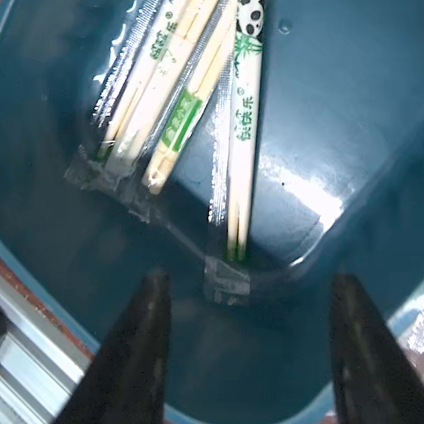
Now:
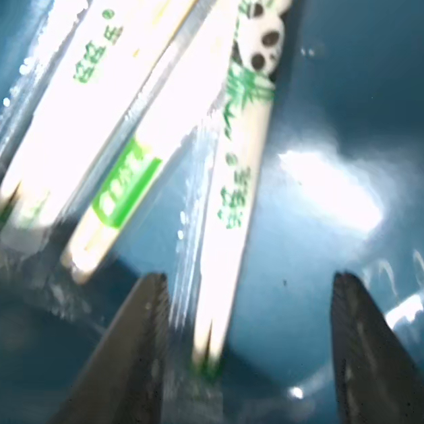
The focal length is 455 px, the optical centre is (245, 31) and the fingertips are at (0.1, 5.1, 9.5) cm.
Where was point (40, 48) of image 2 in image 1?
[131, 40]
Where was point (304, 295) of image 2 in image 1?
[292, 195]
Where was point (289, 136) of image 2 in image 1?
[274, 82]
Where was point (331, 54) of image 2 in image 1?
[292, 27]
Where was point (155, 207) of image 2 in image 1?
[198, 140]
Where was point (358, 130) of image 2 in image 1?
[311, 74]
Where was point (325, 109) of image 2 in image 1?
[292, 62]
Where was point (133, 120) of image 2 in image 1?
[185, 79]
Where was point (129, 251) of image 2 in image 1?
[184, 174]
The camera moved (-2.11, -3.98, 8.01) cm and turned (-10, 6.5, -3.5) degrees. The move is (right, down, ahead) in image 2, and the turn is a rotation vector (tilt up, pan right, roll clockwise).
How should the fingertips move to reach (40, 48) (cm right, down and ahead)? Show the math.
Match in image 1: (131, 40)
Lens distortion: small
With the camera's turn undone = (131, 40) rotated by (10, -6.5, 3.5) degrees = (74, -50)
Disparity in y = -50 - 48 = -98 px
Pixels from centre = -50 - 31 = -81 px
Depth = (focal length * move down - pixels from centre * move ahead) / disparity = (455 * (-3.98) - (-81) * 8.01) / (-98) = (-1810.9 - (-648.81)) / (-98) = -1162.09 / (-98) = 11.9 cm
Right of the camera = (x - centre x) * depth / focal length = (40 - 245) * 11.9 / 455 = -5.4 cm
Down from the camera = (y - centre y) * depth / focal length = (48 - 31) * 11.9 / 455 = 0.4 cm
From the fingertips = (right, down, depth) - fingertips = (-5.4, 0.4, 11.9) - (0.1, 5.1, 9.5) = (-5.5, -4.7, 2.4) cm
Would closing now pinch that exact spot? no
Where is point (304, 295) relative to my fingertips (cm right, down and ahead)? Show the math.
Match in image 1: (292, 195)
Lens distortion: small
With the camera's turn undone = (292, 195) rotated by (10, -6.5, 3.5) degrees = (232, 110)
Disparity in y = 110 - 295 = -185 px
Pixels from centre = 110 - 31 = 79 px
Depth = (focal length * move down - pixels from centre * move ahead) / disparity = (455 * (-3.98) - 79 * 8.01) / (-185) = (-1810.9 - 632.79) / (-185) = -2443.69 / (-185) = 13.2 cm
Right of the camera: about 1.7 cm
Down from the camera: about 7.1 cm
From the fingertips = (right, down, depth) - fingertips = (1.7, 7.1, 13.2) - (0.1, 5.1, 9.5) = (1.6, 2.0, 3.7) cm
Would closing now pinch that exact spot? no
